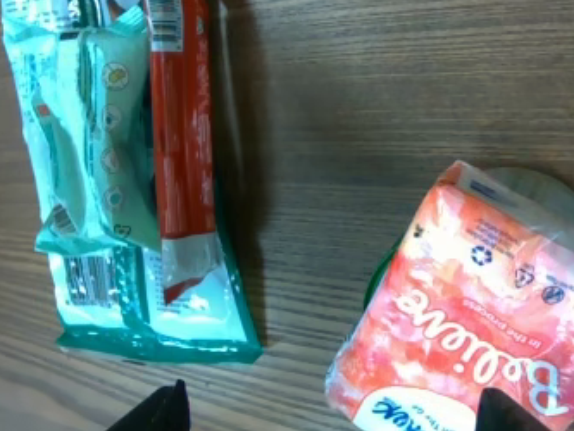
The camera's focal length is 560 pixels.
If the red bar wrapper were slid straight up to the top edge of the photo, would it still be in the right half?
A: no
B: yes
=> A
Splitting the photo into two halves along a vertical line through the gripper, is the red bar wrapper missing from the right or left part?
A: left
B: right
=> B
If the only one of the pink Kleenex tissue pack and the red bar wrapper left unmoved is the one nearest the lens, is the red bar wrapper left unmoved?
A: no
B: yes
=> A
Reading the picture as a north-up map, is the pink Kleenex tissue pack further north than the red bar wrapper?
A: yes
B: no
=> B
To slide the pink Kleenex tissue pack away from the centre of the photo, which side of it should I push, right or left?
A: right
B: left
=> B
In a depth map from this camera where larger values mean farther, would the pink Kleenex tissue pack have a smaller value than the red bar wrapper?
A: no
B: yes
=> B
